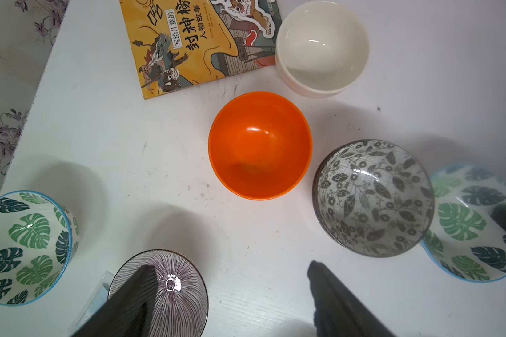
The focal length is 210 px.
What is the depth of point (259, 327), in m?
0.277
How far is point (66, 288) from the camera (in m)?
0.286
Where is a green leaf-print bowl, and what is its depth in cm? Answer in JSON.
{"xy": [25, 234], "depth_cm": 28.1}
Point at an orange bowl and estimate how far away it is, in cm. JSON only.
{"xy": [260, 142], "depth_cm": 27.8}
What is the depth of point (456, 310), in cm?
27.4
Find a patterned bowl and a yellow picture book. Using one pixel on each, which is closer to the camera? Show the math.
Patterned bowl: pixel (373, 199), depth: about 26.2 cm
Yellow picture book: pixel (203, 23), depth: about 31.5 cm
Comparison: 26.2 < 31.5
Answer: patterned bowl
